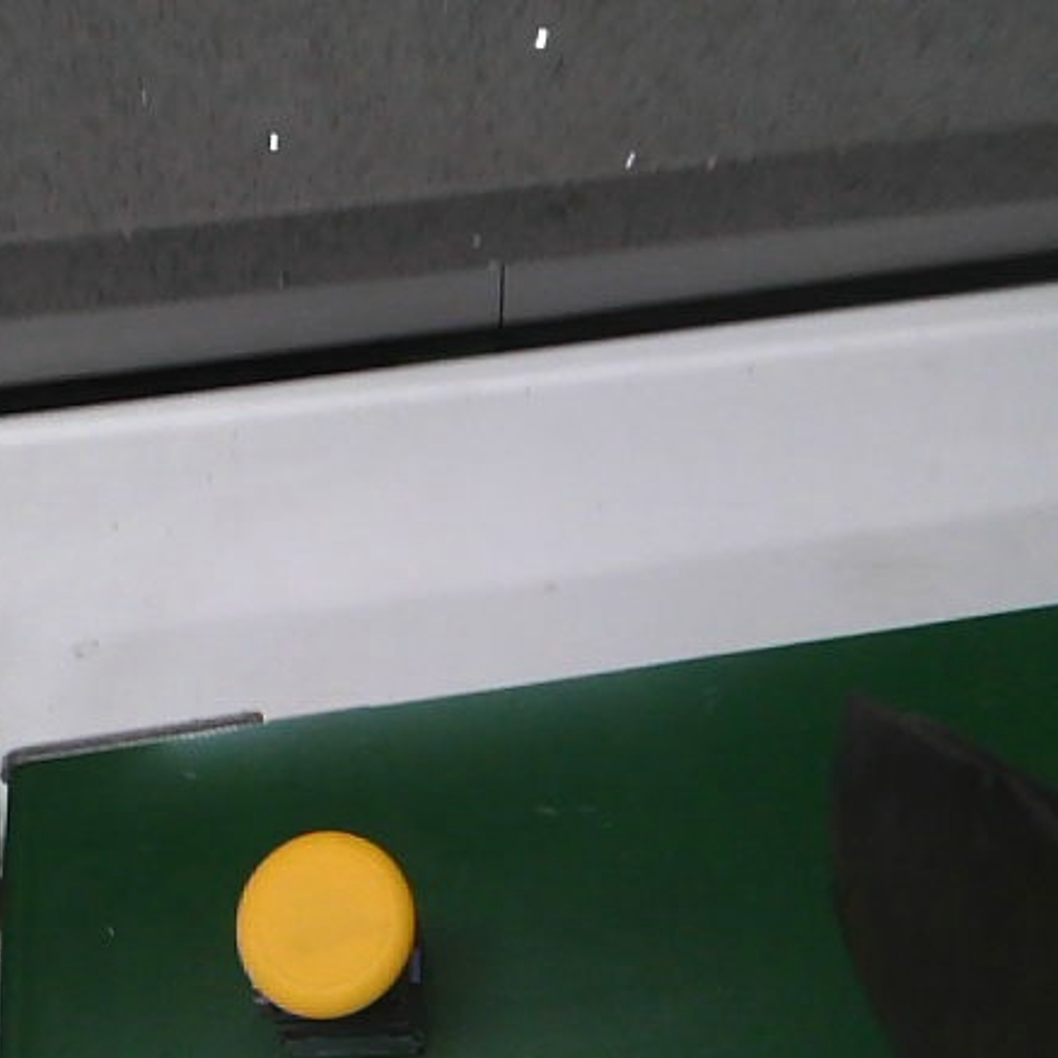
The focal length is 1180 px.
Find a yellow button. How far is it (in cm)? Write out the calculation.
Pixel: (324, 911)
Endpoints: (326, 832), (326, 1018)
Apparent size = 1018 - 832 = 186 px
Real size ≈ 3.9 cm
Distance from the camera = focal length × real size / apparent size = 1180 × 3.9 / 186 = 24.7 cm
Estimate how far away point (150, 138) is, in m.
0.469
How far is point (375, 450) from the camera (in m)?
0.497
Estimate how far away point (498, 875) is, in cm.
33.0
